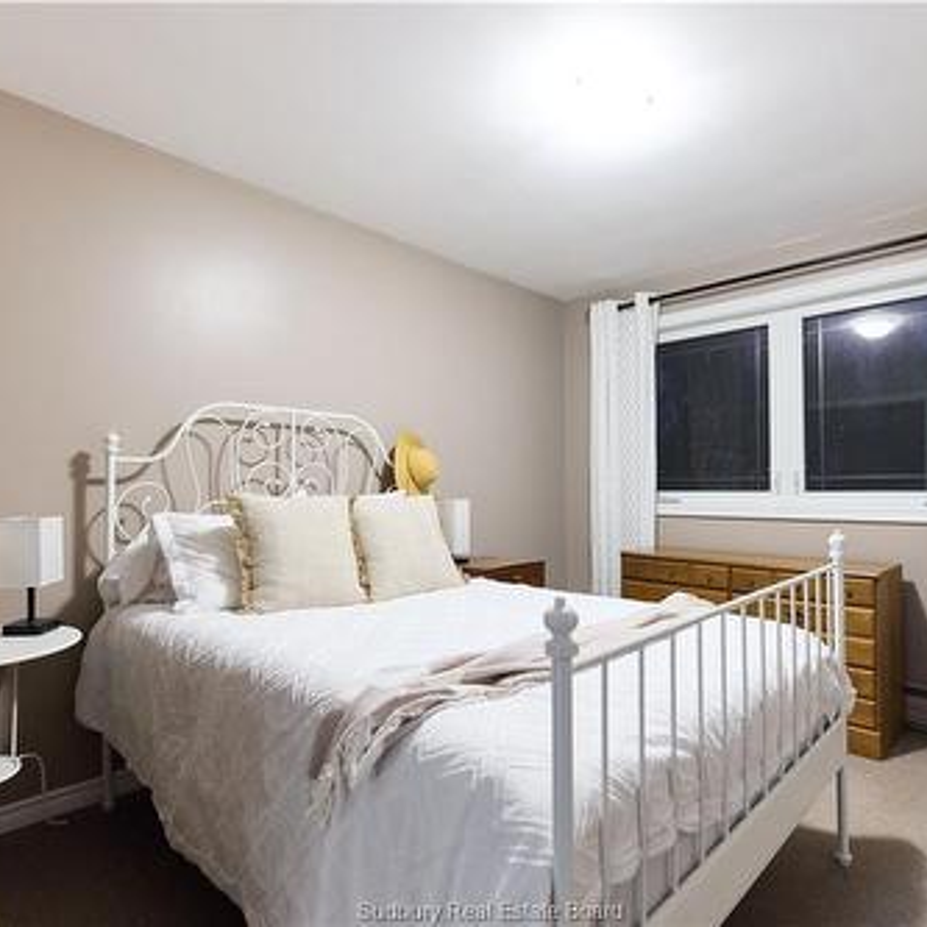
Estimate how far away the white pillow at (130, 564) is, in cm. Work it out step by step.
Edge pixels: (147, 526), (147, 603)
True size ≈ 26.4 cm
Apparent size = 603 − 526 = 77 px
Focal length ≈ 670 px
Depth = focal length × true size ÷ apparent size = 670 × 26.4 ÷ 77 = 229.7 cm
